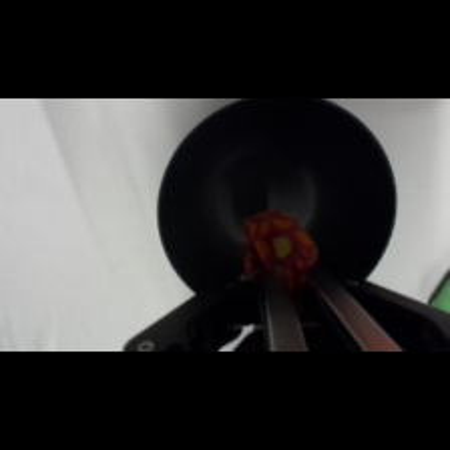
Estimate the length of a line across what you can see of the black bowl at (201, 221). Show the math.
Actual size ≈ 16.8 cm
Edges: (159, 201), (393, 184)
Size in the image = sqrt((393 - 159)^2 + (201 - 184)^2) = 235 px
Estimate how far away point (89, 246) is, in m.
0.260
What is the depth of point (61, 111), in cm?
22.2
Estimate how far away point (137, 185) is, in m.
0.239
